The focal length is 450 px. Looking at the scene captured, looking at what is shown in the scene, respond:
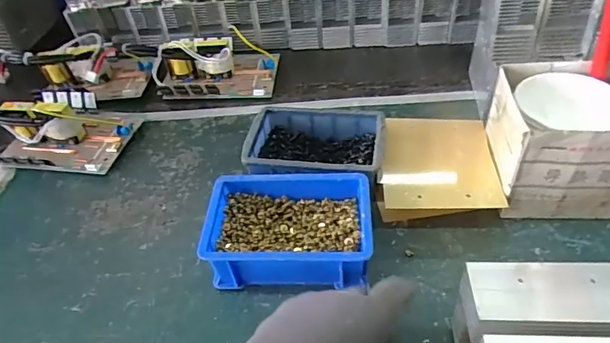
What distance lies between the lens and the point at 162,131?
0.598m

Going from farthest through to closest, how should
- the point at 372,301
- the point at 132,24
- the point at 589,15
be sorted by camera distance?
the point at 132,24, the point at 589,15, the point at 372,301

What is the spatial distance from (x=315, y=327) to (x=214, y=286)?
0.576 ft

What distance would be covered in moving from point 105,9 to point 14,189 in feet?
1.063

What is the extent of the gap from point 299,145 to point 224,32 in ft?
0.965

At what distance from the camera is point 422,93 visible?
1.975 ft

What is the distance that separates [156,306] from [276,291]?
109 mm

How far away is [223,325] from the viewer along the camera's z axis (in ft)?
1.271

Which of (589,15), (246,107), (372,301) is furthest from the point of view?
(246,107)

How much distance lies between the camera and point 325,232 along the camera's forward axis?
41.0 cm

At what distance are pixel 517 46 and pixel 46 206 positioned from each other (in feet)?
1.812

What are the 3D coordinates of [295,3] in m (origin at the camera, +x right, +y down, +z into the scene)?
(-0.014, -0.249, 0.664)

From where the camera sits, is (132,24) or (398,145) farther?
(132,24)

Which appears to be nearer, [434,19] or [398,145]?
[398,145]

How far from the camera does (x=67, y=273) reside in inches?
17.31

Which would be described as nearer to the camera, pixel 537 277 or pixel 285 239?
pixel 537 277

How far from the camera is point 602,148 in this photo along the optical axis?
0.368m

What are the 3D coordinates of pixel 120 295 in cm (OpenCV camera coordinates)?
(-17.1, 11.6, 41.7)

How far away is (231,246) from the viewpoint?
405 millimetres

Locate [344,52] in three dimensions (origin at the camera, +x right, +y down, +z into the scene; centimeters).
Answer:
(6.1, -18.5, 69.7)

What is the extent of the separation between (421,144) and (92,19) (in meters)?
0.566

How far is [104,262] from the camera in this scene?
1.469 feet

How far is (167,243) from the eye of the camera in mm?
460
